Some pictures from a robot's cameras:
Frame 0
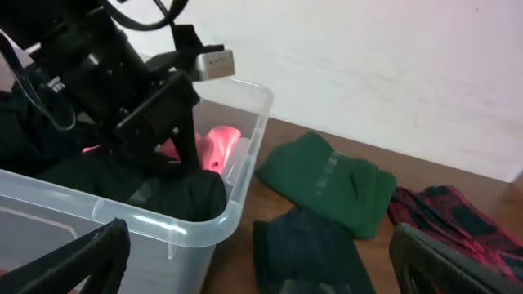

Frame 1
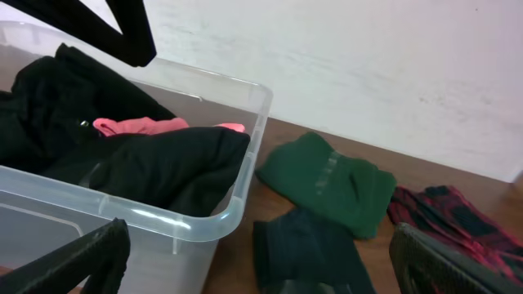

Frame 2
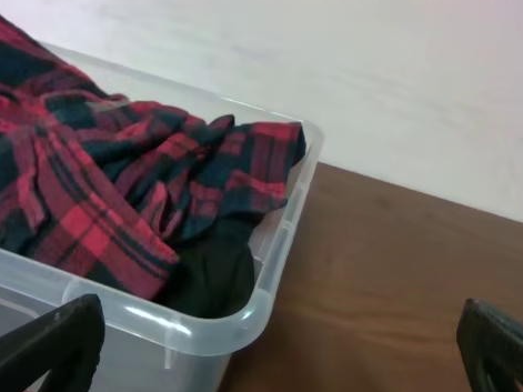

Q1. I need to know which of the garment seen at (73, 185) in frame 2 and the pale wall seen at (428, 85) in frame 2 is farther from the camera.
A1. The pale wall, it's more distant.

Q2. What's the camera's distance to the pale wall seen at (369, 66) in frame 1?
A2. 0.533 m or so.

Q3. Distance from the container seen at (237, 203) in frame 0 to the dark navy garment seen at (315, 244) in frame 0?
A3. Roughly 0.143 m.

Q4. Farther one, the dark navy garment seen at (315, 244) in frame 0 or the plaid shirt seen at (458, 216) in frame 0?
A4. The plaid shirt is deeper.

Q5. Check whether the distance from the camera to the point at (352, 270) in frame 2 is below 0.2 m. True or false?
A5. false

